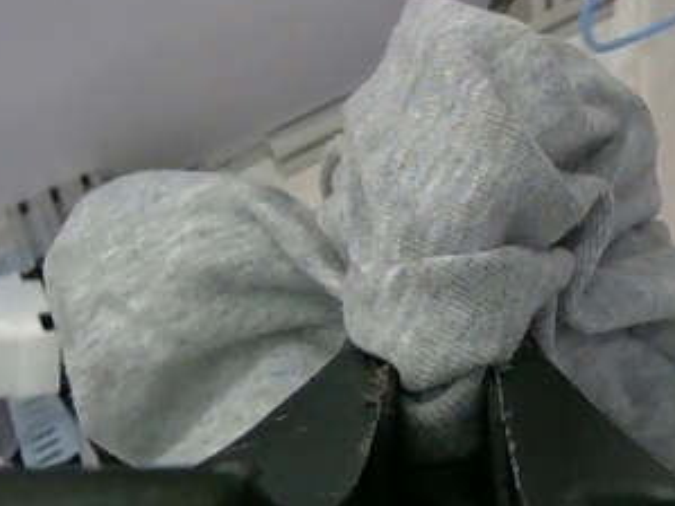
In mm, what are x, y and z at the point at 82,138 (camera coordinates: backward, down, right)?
(-865, -108, -236)

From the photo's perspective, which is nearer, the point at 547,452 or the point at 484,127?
the point at 547,452

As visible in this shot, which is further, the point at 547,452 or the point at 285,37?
the point at 285,37

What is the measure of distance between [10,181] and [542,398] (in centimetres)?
83.5

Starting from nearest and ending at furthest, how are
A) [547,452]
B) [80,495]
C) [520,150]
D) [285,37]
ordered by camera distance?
[80,495] < [547,452] < [520,150] < [285,37]

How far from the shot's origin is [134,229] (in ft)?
0.515

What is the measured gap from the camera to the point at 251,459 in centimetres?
8.1

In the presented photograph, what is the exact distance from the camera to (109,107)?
0.855 m

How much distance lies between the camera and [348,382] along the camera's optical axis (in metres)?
0.101

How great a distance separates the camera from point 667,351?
13.4 centimetres

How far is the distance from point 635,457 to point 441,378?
0.029m

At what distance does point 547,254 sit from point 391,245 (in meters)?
0.021

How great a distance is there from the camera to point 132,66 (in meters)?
0.838

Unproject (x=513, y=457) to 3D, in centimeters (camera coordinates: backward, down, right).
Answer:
(-7.8, 1.8, 1.5)

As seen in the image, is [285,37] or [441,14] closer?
[441,14]

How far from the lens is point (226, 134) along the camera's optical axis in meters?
0.926

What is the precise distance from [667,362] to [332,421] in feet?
0.217

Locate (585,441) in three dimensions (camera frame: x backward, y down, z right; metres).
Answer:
(-0.081, 0.018, 0.023)

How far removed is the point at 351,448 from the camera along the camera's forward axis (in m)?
0.082

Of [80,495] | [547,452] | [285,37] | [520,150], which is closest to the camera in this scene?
[80,495]

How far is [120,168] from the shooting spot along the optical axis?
0.899 metres

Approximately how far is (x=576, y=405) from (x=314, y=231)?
0.059 meters

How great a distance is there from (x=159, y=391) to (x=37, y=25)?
2.299 feet
